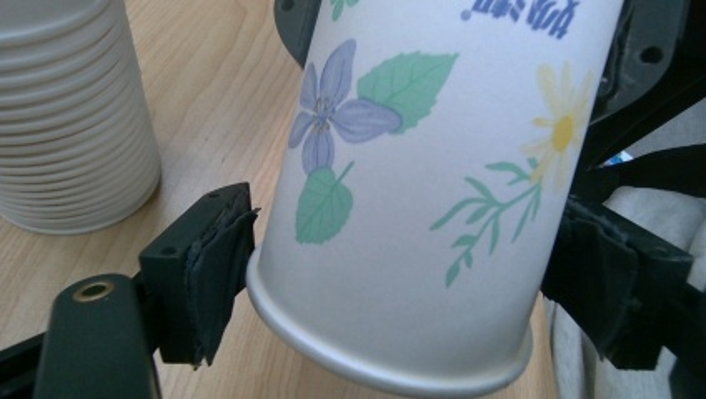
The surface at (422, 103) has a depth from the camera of 5.3 cm.
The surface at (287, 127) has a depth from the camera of 23.5 cm.
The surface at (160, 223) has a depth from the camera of 17.9 cm.
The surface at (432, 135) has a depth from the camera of 5.3 cm.
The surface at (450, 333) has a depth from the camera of 6.9 cm.
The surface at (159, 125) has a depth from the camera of 20.8 cm.
